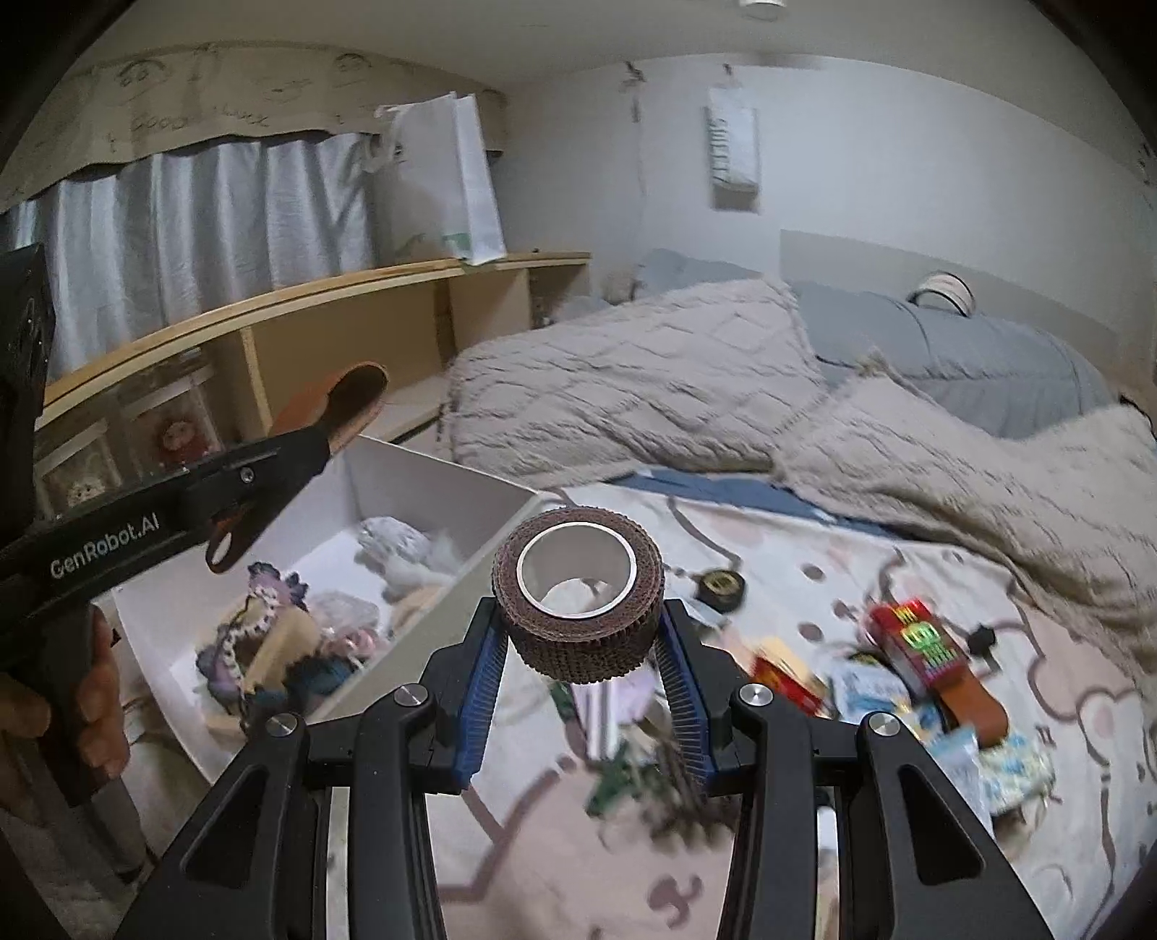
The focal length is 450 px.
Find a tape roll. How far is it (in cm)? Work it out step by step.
Location: (596, 547)
Opposite edges: (567, 508), (592, 682)
Span in the image = √((592 - 567)² + (682 - 508)²) = 176 px
Actual span ≈ 4.6 cm
Depth = focal length × actual span / span in the image = 450 × 4.6 / 176 = 11.8 cm
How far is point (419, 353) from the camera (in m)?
1.05
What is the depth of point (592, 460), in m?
0.60
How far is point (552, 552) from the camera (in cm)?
11.9
